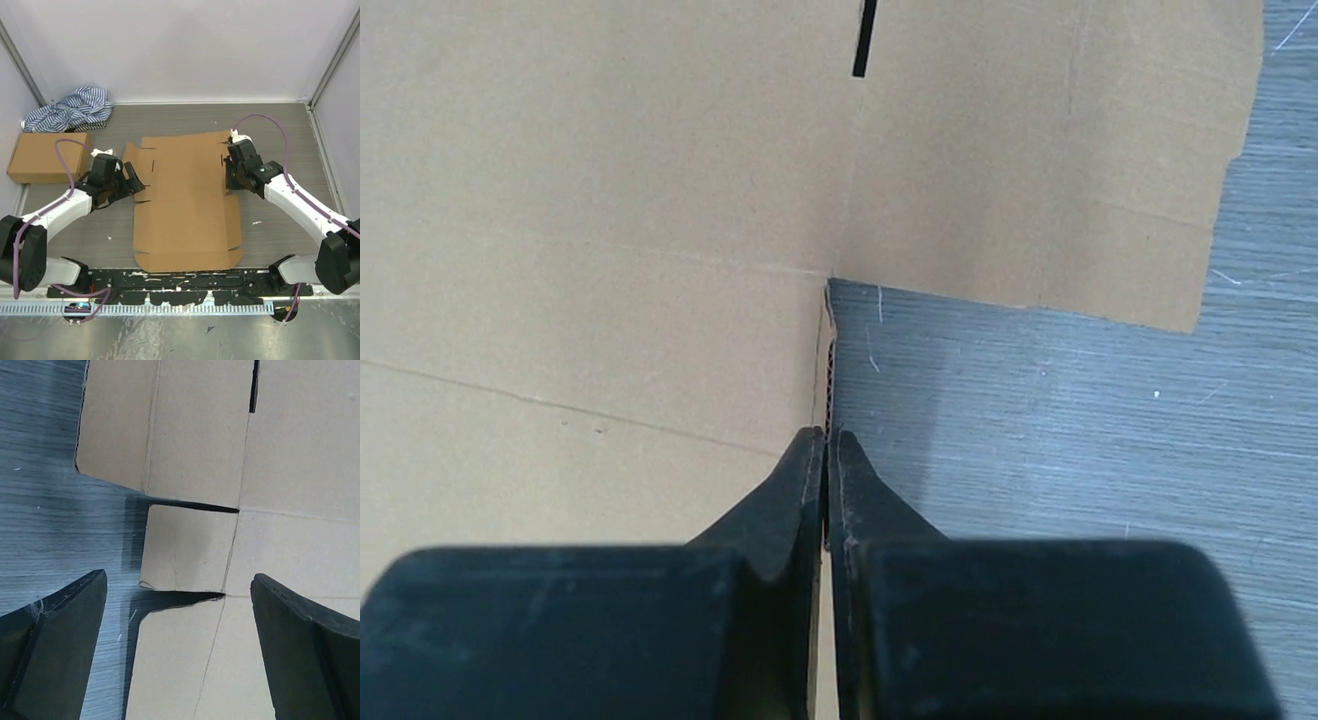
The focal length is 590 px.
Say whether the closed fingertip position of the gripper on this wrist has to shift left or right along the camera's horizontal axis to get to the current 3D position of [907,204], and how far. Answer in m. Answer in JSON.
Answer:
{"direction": "right", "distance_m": 0.033}

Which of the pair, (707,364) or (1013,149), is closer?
(1013,149)

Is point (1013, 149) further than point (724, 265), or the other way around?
point (724, 265)

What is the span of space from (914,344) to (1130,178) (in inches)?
4.14

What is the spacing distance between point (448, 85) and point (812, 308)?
182 mm

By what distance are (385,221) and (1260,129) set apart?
369 millimetres

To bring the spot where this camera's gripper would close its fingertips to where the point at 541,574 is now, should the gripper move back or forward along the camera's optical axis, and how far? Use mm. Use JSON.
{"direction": "back", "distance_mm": 116}

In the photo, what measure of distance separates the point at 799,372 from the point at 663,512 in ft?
0.310

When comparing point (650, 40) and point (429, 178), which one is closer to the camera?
point (650, 40)

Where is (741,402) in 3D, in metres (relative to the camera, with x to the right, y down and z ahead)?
(-0.039, 0.016, 0.258)

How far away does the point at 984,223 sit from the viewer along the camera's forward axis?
0.765 ft

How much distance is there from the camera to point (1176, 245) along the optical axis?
23.0 cm

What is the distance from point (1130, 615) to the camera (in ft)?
0.104

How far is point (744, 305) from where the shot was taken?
0.249 m

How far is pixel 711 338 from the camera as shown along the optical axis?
0.834 feet

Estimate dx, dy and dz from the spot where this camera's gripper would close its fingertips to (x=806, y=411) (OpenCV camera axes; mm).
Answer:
(-8, 2, 105)

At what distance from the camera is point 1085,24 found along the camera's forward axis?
214mm

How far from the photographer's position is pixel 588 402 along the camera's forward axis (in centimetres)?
26.9

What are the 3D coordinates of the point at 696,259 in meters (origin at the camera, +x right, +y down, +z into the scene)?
(-0.057, -0.045, 0.248)

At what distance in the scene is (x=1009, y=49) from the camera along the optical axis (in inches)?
8.58

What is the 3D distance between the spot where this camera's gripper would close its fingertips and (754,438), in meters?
0.116

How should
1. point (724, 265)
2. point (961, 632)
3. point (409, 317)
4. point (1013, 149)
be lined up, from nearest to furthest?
point (961, 632) < point (1013, 149) < point (724, 265) < point (409, 317)

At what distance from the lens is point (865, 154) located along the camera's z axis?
0.232 meters

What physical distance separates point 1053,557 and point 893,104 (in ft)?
0.733

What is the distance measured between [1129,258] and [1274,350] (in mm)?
73

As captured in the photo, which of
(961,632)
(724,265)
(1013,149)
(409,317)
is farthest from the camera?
(409,317)

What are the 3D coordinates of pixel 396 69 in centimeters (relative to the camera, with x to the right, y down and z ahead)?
(-18.6, -12.7, 25.0)
